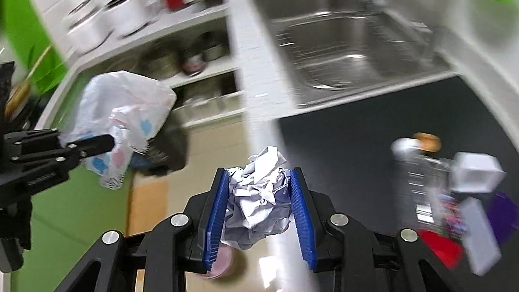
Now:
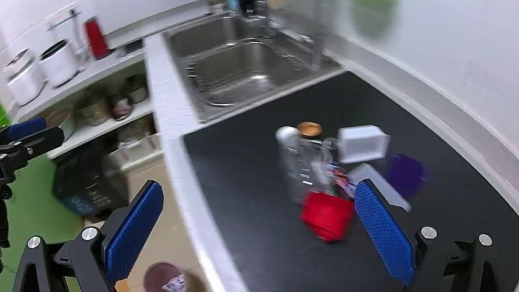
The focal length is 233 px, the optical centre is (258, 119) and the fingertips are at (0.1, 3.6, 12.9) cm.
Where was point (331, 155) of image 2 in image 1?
[444, 179]
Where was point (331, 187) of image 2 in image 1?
[443, 220]
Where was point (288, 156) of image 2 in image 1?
[402, 172]
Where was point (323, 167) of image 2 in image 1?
[438, 195]
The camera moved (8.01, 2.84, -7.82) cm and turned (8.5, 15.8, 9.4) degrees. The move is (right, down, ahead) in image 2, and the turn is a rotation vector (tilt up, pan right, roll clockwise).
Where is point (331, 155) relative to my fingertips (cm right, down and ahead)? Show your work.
In image 1: (444, 179)
Lens distortion: too large to triangulate
Depth ≈ 36.9 cm
Right of the camera ≈ 11.9 cm
Down from the camera ≈ 5.9 cm
From the fingertips = (right, down, depth) − fingertips = (11.9, 5.9, 36.9) − (0.1, 3.6, 12.9) = (11.8, 2.3, 24.0) cm
Between the fingers? no
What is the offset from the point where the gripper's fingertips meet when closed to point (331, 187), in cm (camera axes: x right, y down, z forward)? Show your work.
In image 1: (443, 220)
Lens distortion: too large to triangulate
Depth ≈ 30.9 cm
Right of the camera ≈ 10.3 cm
Down from the camera ≈ 9.6 cm
From the fingertips = (right, down, depth) − fingertips = (10.3, 9.6, 30.9) − (0.1, 3.6, 12.9) = (10.2, 6.0, 18.0) cm
Between the fingers? no
